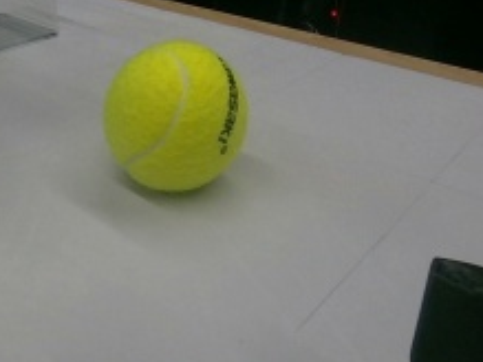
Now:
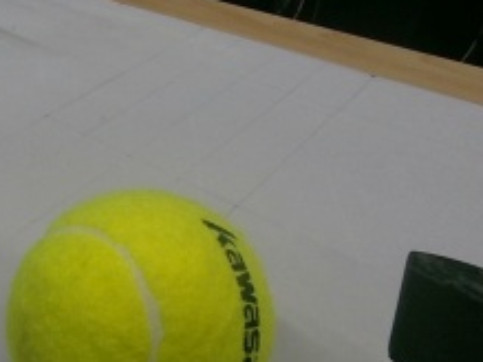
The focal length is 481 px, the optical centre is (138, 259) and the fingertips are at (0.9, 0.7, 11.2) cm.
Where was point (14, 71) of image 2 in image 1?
[82, 43]
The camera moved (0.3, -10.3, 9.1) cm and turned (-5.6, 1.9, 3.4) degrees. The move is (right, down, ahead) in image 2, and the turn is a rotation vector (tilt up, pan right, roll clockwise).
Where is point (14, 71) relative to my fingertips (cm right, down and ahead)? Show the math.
Same point in image 1: (82, 43)
Lens distortion: small
Without the rotation = (82, 43) rotated by (5.6, -1.9, -3.4) degrees = (48, -13)
Parallax in y = -13 - 71 = -84 px
Pixels from centre = -13 - 259 = -272 px
Depth = (focal length × move down - pixels from centre × move ahead) / parallax = (481 × (-10.3) - (-272) × 9.1) / (-84) = (-4954.3 - (-2475.2)) / (-84) = -2479.1 / (-84) = 29.5 cm
Right of the camera = (x - centre x) × depth / focal length = (14 - 138) × 29.5 / 481 = -7.6 cm
Down from the camera = (y - centre y) × depth / focal length = (71 - 259) × 29.5 / 481 = -11.5 cm
Offset = (right, down, depth) - fingertips = (-7.6, -11.5, 29.5) - (0.9, 0.7, 11.2) = (-8.5, -12.2, 18.3) cm
Would the fingertips close on that exact spot? no
